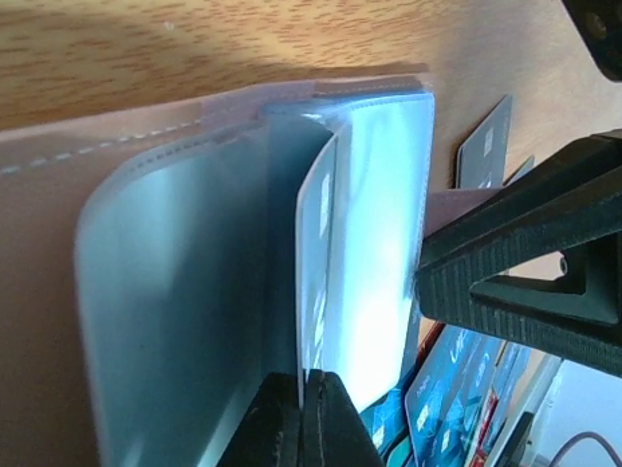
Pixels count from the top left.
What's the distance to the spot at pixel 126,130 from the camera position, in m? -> approximately 0.079 m
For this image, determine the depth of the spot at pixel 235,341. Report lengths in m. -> approximately 0.106 m
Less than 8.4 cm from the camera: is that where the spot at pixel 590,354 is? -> no
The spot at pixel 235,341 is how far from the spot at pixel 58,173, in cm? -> approximately 4.9 cm
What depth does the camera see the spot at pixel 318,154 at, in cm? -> approximately 10.2 cm
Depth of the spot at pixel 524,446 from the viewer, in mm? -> approximately 573 mm
